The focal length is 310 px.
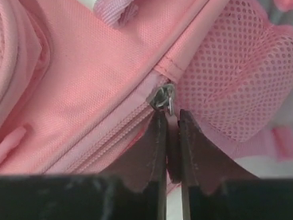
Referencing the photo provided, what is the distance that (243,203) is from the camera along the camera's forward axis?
32 millimetres

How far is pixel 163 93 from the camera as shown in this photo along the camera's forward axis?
0.505 feet

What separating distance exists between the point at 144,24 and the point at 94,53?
0.101 feet

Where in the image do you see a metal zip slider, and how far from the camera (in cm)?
[165,98], 15.5 cm

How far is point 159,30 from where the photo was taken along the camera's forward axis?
151 mm

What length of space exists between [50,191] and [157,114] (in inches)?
4.14

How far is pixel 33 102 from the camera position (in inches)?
6.84

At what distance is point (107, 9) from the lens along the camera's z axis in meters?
0.15

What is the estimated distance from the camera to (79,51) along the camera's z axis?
167mm

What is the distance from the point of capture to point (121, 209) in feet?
0.13

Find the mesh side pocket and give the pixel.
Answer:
(241, 83)

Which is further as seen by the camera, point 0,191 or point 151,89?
point 151,89

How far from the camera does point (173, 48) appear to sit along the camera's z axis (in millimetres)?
149

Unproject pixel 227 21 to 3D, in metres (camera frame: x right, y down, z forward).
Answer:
(0.044, -0.048, 0.162)

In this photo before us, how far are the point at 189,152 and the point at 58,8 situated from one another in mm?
120

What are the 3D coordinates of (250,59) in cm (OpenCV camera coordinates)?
(6.2, -3.0, 17.9)

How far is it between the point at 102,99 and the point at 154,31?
43 mm
